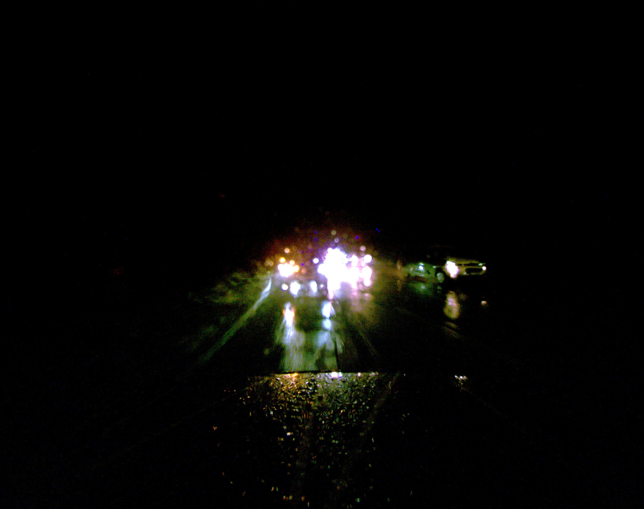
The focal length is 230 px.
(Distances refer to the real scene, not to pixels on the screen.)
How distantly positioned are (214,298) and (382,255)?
207ft

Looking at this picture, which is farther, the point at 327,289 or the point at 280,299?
the point at 327,289

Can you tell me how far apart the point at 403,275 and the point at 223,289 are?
9.52m

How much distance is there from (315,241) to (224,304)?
4.08 meters

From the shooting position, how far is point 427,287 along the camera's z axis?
9.94m

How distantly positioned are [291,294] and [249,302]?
2.29m

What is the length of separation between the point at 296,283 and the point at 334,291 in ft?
5.35

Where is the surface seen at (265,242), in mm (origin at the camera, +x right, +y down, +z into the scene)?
(-9689, -2336, 37870)

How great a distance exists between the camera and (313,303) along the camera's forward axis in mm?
7573

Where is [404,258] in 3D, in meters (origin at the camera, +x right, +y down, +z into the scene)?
(4.61, 0.10, 12.76)

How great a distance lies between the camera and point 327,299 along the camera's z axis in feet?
25.2

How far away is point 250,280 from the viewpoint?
11.1 meters

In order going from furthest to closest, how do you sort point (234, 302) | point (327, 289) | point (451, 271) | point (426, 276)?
point (426, 276) > point (451, 271) > point (327, 289) > point (234, 302)

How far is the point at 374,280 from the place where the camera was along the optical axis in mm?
8511

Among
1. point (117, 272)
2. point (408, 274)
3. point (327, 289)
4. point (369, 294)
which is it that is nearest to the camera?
point (369, 294)

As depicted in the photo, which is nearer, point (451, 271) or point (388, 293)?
point (388, 293)

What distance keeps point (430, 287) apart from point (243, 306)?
7962 mm

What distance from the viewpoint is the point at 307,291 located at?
8.34m

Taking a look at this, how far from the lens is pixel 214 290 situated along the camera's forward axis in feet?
28.8

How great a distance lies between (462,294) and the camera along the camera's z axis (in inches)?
388

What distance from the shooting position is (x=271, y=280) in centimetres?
1157

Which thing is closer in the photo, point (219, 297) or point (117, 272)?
point (219, 297)

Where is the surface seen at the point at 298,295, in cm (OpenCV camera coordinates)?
(-93, 140, 834)
